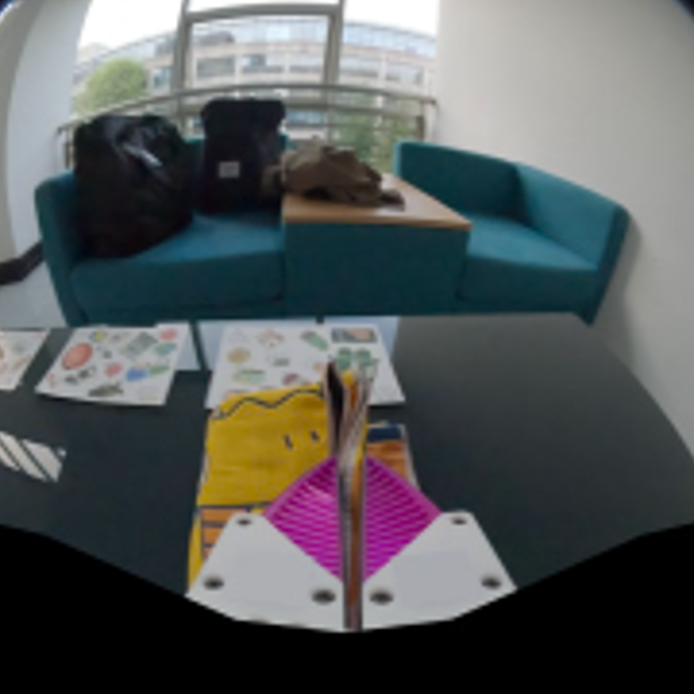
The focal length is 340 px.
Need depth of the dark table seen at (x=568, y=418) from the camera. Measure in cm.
34.7 cm.
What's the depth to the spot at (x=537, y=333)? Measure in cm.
49.4 cm.
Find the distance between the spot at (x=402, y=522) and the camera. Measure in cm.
10.1 cm.
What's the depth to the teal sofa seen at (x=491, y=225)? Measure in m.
1.141 m.
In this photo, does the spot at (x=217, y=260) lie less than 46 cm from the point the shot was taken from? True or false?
False.
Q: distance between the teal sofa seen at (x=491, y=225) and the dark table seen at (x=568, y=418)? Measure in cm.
100.4 cm.
